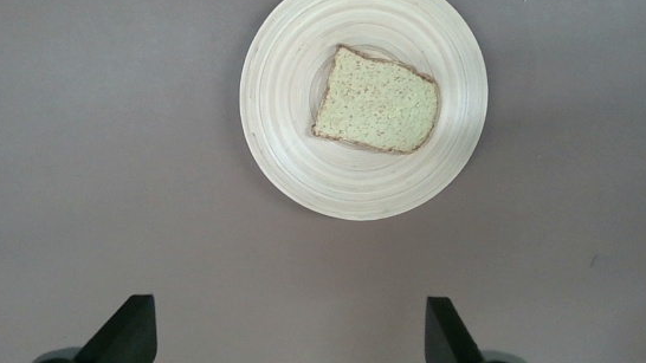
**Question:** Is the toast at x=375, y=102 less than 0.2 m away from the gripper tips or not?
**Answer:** Nope

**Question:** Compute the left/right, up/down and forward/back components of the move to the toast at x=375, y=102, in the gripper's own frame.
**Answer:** Right: 3.1 in, then up: 3.4 in, then forward: 16.3 in

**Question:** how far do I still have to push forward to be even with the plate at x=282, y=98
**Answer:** Approx. 16.4 in

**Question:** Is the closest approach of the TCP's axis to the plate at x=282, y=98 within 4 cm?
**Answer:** Nope

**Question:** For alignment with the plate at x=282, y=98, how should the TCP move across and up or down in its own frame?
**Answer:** Left: 1.5 in, then up: 3.6 in

